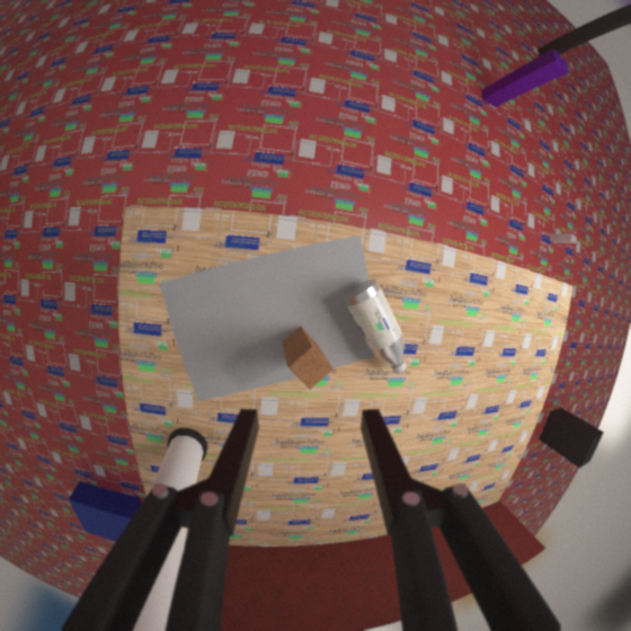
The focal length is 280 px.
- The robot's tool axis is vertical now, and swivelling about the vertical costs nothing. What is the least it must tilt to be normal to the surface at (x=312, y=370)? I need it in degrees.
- around 0 deg
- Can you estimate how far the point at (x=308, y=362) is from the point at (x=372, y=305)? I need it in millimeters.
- around 154 mm
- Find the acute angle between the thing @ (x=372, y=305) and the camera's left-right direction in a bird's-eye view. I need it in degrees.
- around 60 deg
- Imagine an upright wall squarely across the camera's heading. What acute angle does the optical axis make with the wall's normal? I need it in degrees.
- around 75 deg
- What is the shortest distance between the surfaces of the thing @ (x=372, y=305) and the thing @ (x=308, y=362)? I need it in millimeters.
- around 81 mm
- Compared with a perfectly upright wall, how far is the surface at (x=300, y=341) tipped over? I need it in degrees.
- around 0 deg
